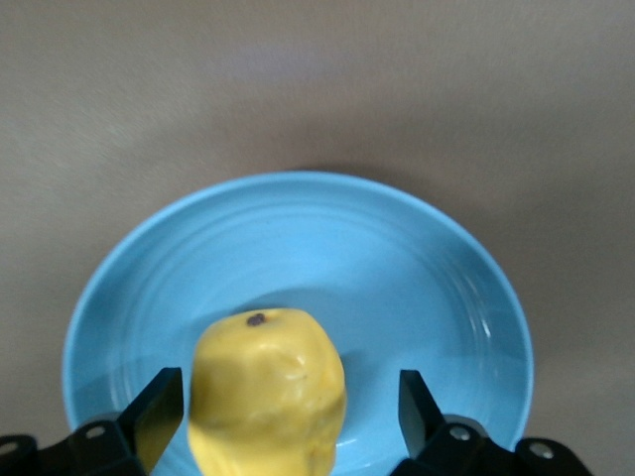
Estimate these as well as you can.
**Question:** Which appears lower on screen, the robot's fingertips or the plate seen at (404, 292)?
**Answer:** The robot's fingertips

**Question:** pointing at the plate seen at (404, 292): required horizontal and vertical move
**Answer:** 50 mm to the right; 34 mm up

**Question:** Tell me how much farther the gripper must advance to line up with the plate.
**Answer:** Approximately 17 mm

